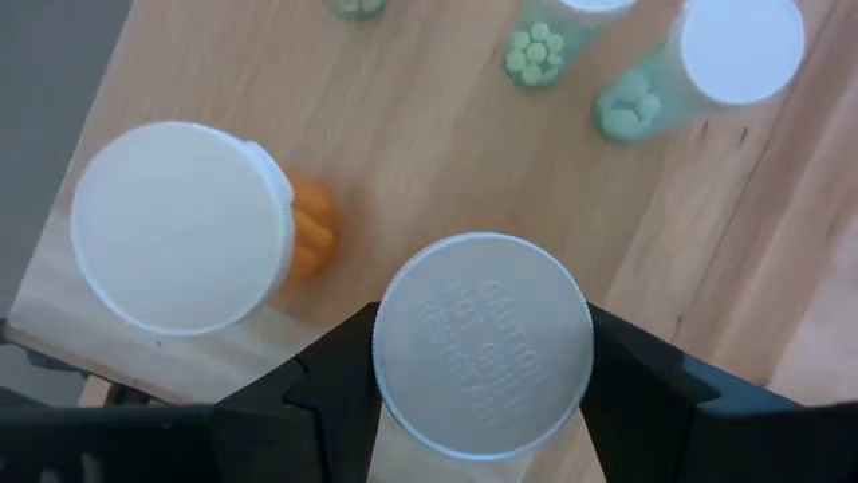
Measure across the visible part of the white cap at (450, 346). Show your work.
Real size ≈ 4.4 cm
Endpoints: (373, 346), (593, 346)
Size in pixels = 593 - 373 = 220 px
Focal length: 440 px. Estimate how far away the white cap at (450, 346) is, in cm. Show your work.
Depth = focal length × real size / size in pixels = 440 × 4.4 / 220 = 8.8 cm
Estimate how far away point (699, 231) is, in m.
0.303
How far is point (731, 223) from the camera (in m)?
0.303
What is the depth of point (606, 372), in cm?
8.2
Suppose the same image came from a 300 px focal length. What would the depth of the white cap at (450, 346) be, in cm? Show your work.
Depth = focal length × real size / size in pixels = 300 × 4.4 / 220 = 6.0 cm
